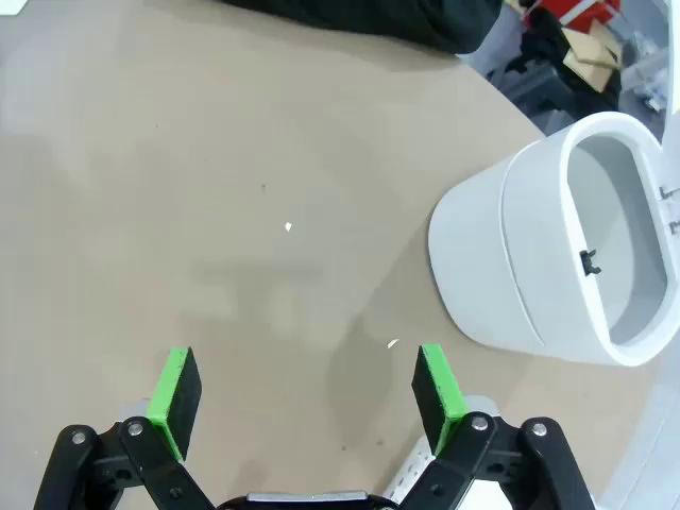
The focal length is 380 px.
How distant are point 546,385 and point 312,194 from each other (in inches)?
9.92

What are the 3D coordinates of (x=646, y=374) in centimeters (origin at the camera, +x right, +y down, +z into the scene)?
(35.6, 12.9, 33.4)

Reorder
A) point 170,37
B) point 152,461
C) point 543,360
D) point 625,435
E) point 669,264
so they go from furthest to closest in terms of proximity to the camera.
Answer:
point 625,435
point 543,360
point 170,37
point 669,264
point 152,461

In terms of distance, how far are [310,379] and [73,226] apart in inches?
7.57

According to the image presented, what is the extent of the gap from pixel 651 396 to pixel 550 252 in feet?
1.23

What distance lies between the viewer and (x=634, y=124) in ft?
0.56

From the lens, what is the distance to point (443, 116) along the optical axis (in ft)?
0.95

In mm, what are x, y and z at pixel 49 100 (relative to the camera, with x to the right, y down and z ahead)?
(-223, -125, 216)

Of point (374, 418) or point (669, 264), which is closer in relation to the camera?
point (669, 264)

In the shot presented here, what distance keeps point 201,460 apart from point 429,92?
324 millimetres

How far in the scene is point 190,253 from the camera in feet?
0.77

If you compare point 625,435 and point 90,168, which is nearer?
point 90,168

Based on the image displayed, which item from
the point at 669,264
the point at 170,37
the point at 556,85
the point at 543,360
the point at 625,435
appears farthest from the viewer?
the point at 556,85

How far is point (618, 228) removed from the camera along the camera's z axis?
21.8 cm

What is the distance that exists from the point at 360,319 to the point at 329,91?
167 millimetres

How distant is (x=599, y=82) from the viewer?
0.90 metres

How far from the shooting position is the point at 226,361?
0.23m

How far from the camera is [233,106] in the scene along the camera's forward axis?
0.25 m

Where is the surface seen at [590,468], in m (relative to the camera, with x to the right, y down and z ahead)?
(0.261, 0.214, 0.302)

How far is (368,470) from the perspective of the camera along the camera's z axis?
25.0 centimetres

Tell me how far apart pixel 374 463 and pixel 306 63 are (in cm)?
30.0

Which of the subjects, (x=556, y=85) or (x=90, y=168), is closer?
(x=90, y=168)

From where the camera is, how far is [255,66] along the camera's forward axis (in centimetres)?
25.6
